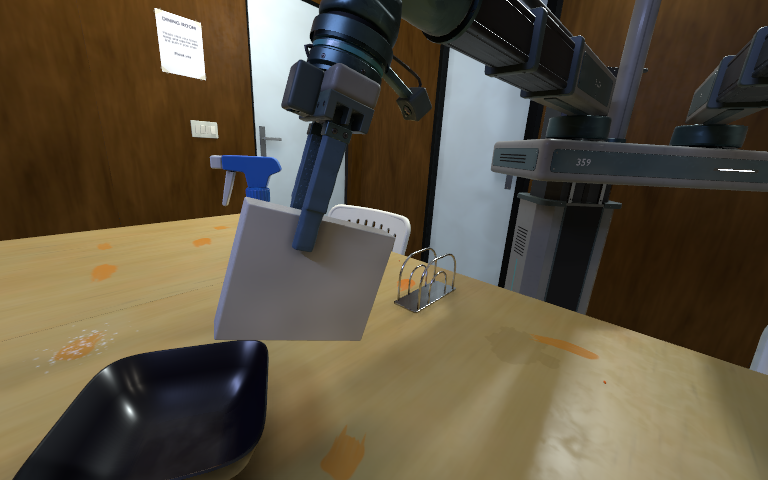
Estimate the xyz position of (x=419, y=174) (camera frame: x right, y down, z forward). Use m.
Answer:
(0.298, -0.551, 2.551)

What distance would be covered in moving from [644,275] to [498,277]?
34.86 inches

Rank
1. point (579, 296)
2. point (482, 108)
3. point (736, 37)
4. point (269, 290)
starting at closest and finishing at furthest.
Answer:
point (269, 290) < point (579, 296) < point (736, 37) < point (482, 108)

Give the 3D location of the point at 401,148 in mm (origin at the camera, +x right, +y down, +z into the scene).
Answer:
(151, -792, 2626)

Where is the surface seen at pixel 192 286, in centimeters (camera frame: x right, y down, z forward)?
(-38.1, 9.2, 60.4)

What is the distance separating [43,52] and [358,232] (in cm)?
208.6

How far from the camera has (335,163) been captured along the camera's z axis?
0.250 meters

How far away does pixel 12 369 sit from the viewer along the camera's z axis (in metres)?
0.370

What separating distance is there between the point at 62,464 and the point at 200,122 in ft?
6.991

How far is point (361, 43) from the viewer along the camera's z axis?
230 mm

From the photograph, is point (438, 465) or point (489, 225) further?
point (489, 225)

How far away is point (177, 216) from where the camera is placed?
195.1cm

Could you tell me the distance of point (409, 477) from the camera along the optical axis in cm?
27.2

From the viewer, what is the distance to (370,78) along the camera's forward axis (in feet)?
0.796

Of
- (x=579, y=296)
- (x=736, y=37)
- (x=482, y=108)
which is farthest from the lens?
(x=482, y=108)

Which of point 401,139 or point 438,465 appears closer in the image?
point 438,465

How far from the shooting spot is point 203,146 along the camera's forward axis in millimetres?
1971

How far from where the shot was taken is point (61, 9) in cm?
141.1

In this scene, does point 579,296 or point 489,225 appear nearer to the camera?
point 579,296

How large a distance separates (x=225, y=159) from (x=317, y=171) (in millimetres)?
282

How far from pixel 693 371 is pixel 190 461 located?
0.637 metres

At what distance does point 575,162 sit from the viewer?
0.656 m

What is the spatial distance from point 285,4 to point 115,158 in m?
1.528
